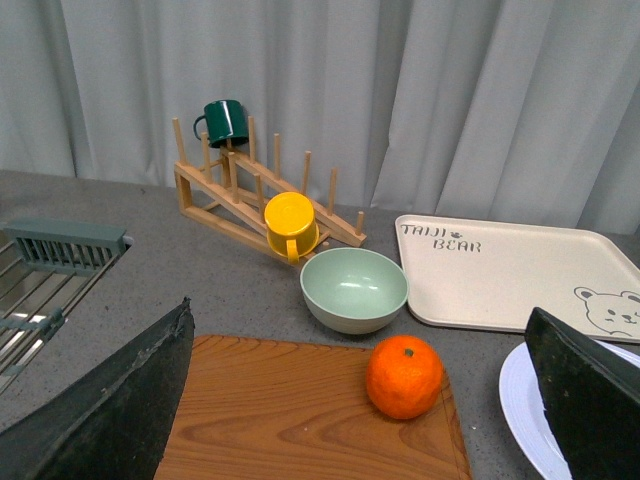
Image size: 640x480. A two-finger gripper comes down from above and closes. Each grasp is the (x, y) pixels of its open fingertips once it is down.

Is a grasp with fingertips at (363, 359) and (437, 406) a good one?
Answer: Yes

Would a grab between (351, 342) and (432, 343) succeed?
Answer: No

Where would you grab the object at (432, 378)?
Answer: [[358, 363], [450, 392]]

